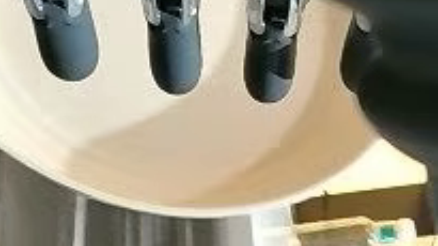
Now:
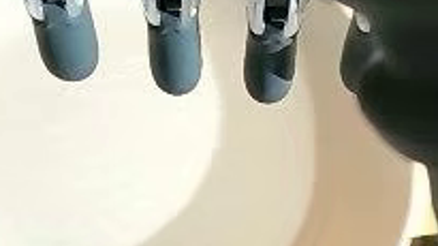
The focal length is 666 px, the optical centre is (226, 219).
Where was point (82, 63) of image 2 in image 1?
on the gripper
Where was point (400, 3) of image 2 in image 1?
on the gripper
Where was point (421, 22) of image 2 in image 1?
on the gripper
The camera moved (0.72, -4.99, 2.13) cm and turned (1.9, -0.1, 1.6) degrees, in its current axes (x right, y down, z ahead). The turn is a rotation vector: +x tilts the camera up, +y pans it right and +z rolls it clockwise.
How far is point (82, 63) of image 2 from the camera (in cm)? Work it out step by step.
In image 1: it moves with the camera, so can't triangulate
Depth by eye ≈ 17.6 cm
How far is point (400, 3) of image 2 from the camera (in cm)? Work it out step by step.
In image 1: it moves with the camera, so can't triangulate
Depth by eye ≈ 6.1 cm
